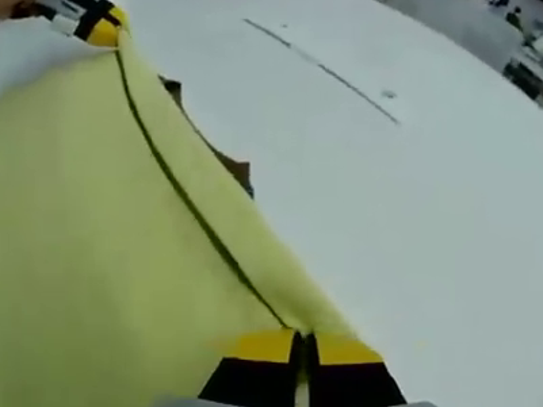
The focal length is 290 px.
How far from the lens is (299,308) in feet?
0.397

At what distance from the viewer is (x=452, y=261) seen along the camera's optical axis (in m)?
0.161

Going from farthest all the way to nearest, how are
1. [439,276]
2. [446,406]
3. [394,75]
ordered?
[394,75] > [439,276] > [446,406]

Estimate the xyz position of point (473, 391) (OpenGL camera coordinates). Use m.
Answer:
(0.111, -0.109, -0.107)

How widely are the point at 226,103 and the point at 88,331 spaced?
19.5cm

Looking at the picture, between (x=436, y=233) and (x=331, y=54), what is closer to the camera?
(x=436, y=233)

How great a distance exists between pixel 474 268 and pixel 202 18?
1.505ft

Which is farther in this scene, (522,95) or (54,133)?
(522,95)

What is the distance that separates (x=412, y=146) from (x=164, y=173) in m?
0.200

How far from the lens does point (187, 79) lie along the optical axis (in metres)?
0.248

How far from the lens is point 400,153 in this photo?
21.8 centimetres

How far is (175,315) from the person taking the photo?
11.7 cm

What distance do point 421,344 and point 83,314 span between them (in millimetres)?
172

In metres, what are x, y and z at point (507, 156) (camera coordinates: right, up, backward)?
(0.277, 0.056, -0.254)

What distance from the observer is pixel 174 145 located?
0.173m

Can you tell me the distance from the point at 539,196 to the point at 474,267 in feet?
0.588

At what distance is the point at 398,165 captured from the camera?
0.209 m

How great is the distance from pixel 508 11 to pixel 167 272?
5.669 metres

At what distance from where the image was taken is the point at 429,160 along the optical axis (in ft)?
0.720

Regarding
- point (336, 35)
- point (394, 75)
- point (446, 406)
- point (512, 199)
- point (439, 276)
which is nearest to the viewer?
point (446, 406)

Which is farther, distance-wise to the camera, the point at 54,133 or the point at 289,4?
the point at 289,4

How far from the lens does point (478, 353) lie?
0.398 feet

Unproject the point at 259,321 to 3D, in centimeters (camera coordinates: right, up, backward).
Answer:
(-0.6, -5.2, -12.0)
